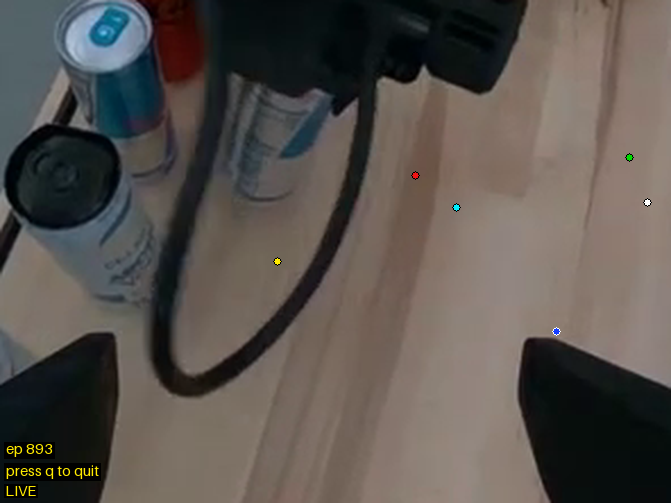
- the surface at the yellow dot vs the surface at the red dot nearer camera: The surface at the yellow dot
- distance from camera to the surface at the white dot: 58 cm
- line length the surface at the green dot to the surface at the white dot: 4 cm
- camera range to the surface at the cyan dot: 57 cm
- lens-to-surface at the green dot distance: 60 cm
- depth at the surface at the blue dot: 54 cm
